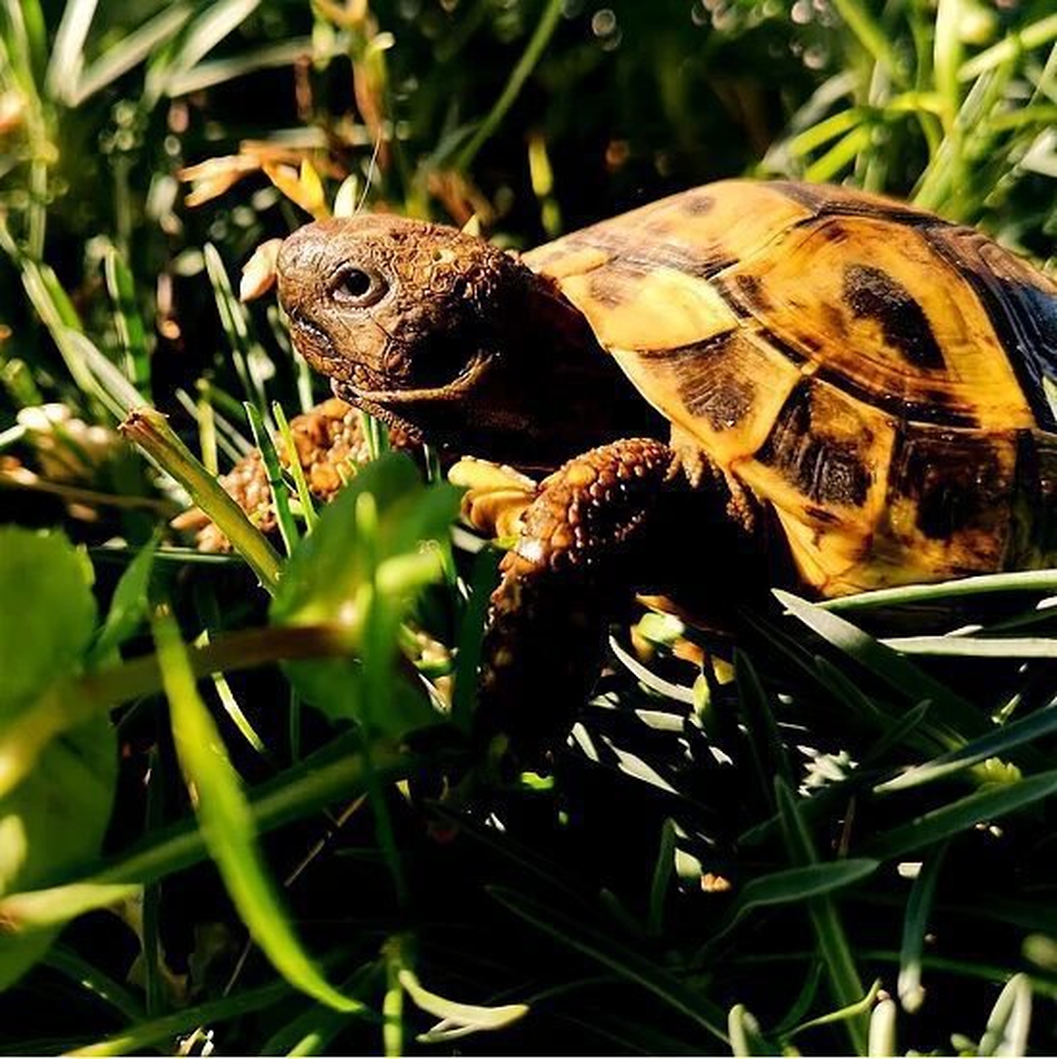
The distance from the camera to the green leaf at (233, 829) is 18.9 centimetres.
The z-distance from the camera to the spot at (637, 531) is 28.3 centimetres.
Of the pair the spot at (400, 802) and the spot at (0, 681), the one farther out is the spot at (400, 802).
